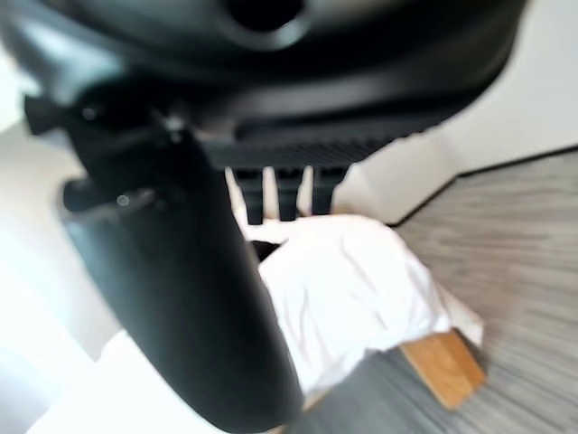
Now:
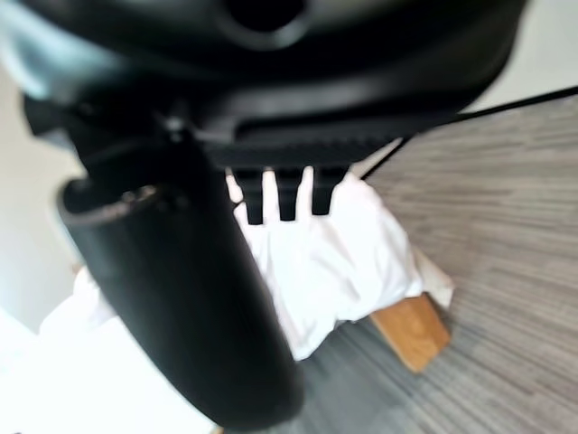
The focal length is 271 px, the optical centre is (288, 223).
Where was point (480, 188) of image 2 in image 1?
[518, 232]
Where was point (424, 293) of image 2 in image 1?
[453, 329]
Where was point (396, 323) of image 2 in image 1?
[428, 358]
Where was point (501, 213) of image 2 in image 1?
[539, 257]
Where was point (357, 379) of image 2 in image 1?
[393, 415]
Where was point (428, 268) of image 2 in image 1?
[455, 304]
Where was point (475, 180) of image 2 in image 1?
[513, 224]
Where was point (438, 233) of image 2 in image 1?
[476, 276]
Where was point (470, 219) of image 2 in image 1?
[508, 262]
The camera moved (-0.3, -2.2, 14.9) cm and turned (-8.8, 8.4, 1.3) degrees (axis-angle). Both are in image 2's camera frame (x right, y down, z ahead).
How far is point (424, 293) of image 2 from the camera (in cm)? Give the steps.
Match in image 1: (453, 329)
Lens distortion: small
Corrected for the turn = (453, 329) rotated by (8.8, -8.4, -1.3) degrees = (399, 275)
Shift in x = 399 - 424 = -25 px
Pixels from centre = 399 - 288 = 111 px
Depth = (focal length × move right - pixels from centre × move ahead) / shift = (271 × (-0.3) - 111 × 14.9) / (-25) = (-81.3 - 1653.9) / (-25) = -1735.2 / (-25) = 69.4 cm
